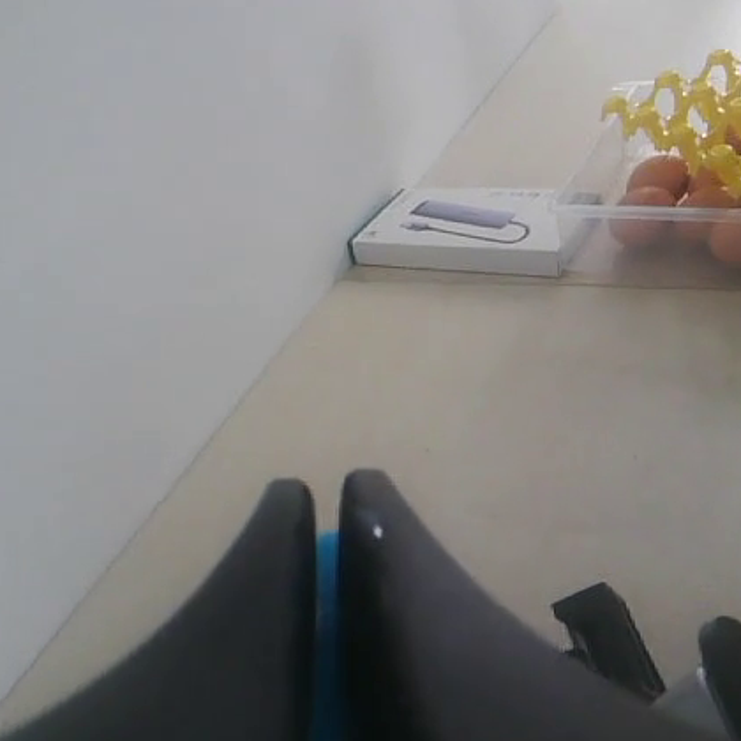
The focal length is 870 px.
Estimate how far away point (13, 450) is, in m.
0.419
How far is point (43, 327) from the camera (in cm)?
42.6
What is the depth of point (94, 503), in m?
0.476
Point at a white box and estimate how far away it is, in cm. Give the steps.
Position in the image: (484, 230)
Edges: (359, 232), (558, 232)
Span in pixels = 558 - 359 = 199 px
Physical span ≈ 15.9 cm
Distance = focal length × physical span / span in pixels = 870 × 15.9 / 199 = 69.5 cm
